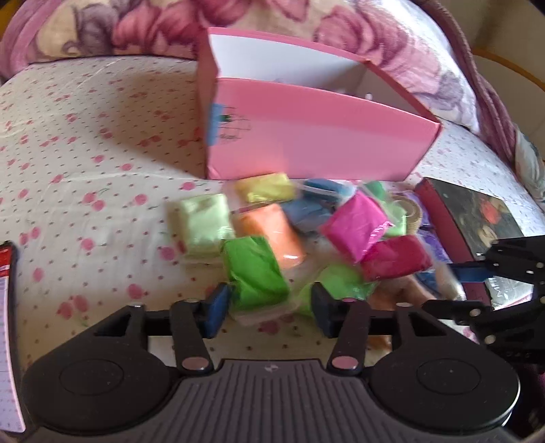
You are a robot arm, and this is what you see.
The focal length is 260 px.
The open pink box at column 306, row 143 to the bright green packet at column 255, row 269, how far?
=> That's roughly 13.4 centimetres.
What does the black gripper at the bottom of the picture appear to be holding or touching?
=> A green packet
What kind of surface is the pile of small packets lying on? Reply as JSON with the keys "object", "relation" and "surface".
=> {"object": "small packets", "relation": "on", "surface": "flowered sheet"}
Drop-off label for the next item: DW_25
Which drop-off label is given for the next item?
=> DW_25
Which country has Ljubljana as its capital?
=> Slovenia
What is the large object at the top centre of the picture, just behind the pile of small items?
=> An open box
